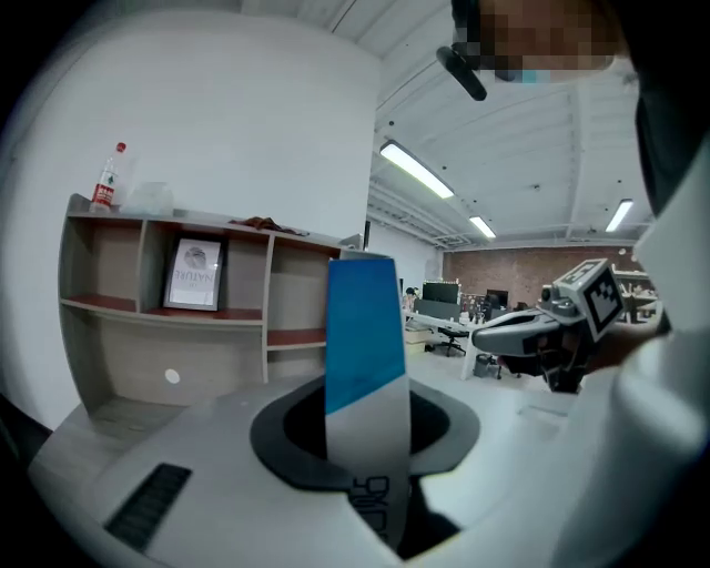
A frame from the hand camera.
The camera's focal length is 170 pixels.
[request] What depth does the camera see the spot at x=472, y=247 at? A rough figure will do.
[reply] Around 424 cm
